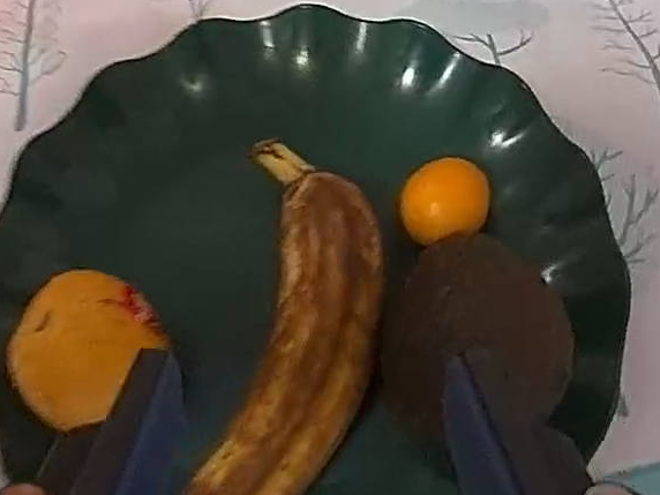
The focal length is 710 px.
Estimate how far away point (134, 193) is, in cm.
27.8
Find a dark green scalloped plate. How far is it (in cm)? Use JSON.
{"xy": [195, 104], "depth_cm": 29.1}
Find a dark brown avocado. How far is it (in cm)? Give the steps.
Position in the image: (472, 323)
Edge pixels: (379, 358), (566, 314)
Apparent size = sqrt((566 - 379)^2 + (358 - 314)^2) = 192 px
True size: about 5.9 cm
Depth = focal length * true size / apparent size = 710 * 5.9 / 192 = 21.8 cm
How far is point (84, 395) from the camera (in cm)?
20.4
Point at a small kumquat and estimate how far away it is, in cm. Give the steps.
Position in the image: (443, 200)
Edge pixels: (397, 211), (490, 189)
Apparent size = sqrt((490 - 397)^2 + (211 - 189)^2) = 96 px
True size: about 3.4 cm
Depth = focal length * true size / apparent size = 710 * 3.4 / 96 = 25.1 cm
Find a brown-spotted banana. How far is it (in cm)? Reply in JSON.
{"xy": [310, 346], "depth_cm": 21.4}
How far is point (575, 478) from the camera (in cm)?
8.1
